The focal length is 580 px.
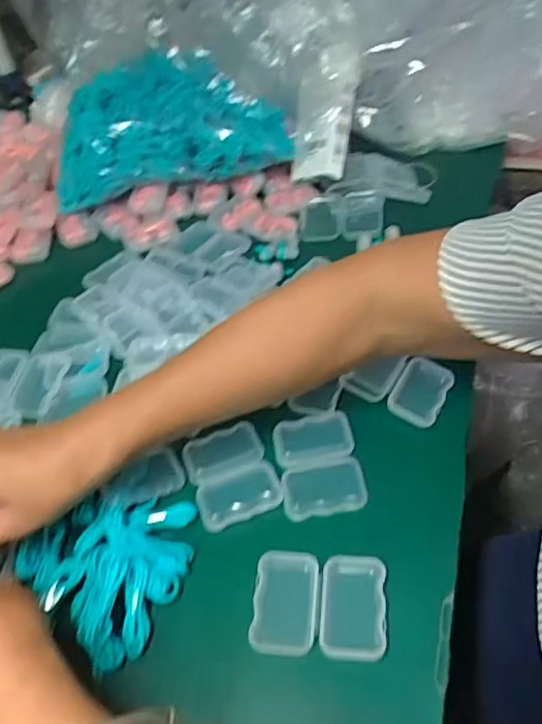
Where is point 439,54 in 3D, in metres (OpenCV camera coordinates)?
(0.174, -0.319, 0.589)

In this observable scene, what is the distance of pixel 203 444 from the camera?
0.429 m

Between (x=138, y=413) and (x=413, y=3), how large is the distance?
0.568 metres

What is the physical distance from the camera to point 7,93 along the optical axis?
98.2 cm

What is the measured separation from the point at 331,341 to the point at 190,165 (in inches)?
13.83

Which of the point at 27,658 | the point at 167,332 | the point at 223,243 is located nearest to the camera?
the point at 27,658

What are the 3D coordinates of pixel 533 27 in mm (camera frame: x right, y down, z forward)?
(276, -352, 595)

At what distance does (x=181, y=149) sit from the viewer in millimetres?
608

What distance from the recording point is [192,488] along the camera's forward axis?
0.407 meters

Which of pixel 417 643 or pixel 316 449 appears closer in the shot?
pixel 417 643

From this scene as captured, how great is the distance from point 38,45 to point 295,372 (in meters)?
0.818

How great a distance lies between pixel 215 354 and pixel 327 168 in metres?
0.338

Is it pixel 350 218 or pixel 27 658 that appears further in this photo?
pixel 350 218

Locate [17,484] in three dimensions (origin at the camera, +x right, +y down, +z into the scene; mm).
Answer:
(-142, 69, 331)

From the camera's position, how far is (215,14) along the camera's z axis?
60.2 centimetres

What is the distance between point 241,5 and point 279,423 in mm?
434

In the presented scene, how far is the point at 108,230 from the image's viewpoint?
63.4 centimetres

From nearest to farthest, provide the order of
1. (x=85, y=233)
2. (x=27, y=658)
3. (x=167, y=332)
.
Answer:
(x=27, y=658)
(x=167, y=332)
(x=85, y=233)

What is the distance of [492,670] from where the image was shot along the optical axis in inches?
20.20

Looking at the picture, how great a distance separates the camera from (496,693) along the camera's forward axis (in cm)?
50.3

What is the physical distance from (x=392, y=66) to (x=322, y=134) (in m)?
0.102

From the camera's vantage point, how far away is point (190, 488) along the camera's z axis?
40.7 cm

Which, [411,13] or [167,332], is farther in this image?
[411,13]
